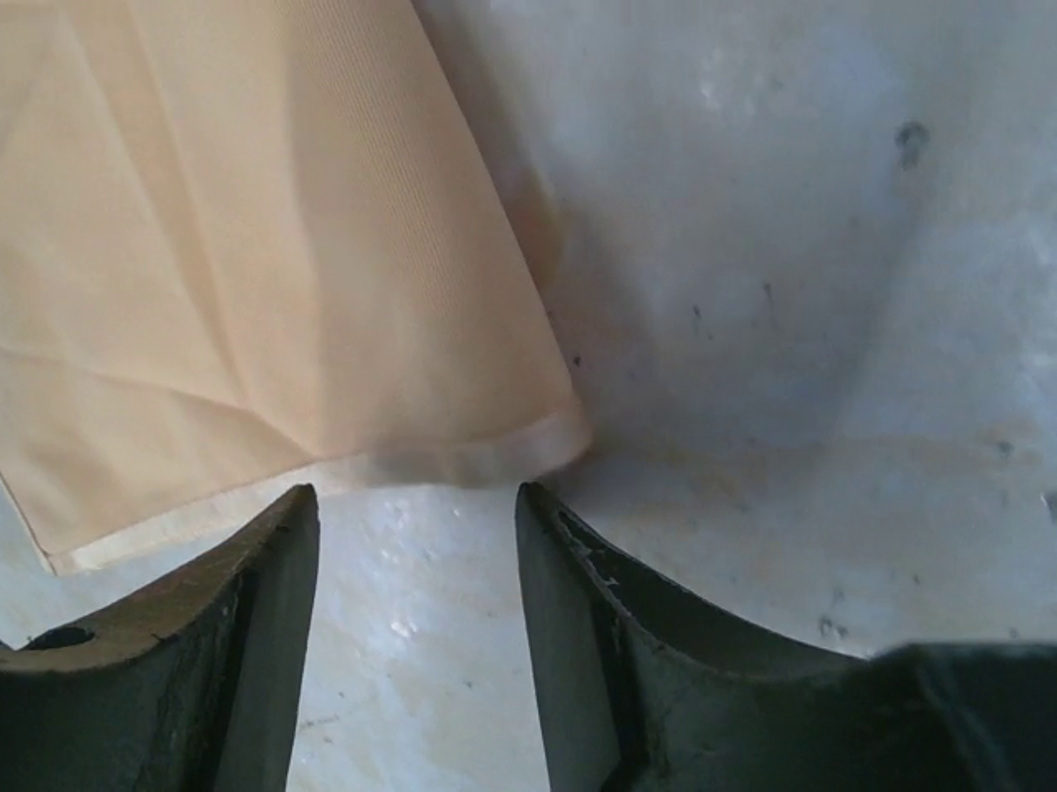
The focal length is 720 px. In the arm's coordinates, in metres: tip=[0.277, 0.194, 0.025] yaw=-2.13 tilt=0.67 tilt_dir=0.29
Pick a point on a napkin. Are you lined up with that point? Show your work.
Napkin: at (217, 231)
Going straight down, the gripper lands at: (442, 478)
Error right in the image ≈ -0.057 m
Error up in the image ≈ 0.048 m
Image right, in the arm's axes = (cos(yaw), sin(yaw)) = (cos(-2.13), sin(-2.13)) = (-0.531, -0.848)
Image up, in the arm's axes = (-sin(yaw), cos(yaw)) = (0.848, -0.531)
Move = error right × image right + error up × image up = -0.057 × (-0.531, -0.848) + 0.048 × (0.848, -0.531) = (0.071, 0.023) m
New position = tip + move = (0.277, 0.194) + (0.071, 0.023) = (0.348, 0.217) m
Length of the move = √(0.071² + 0.023²) = 0.075 m
Lined up (within 0.02 m)? 0.075 ≥ 0.02, so no
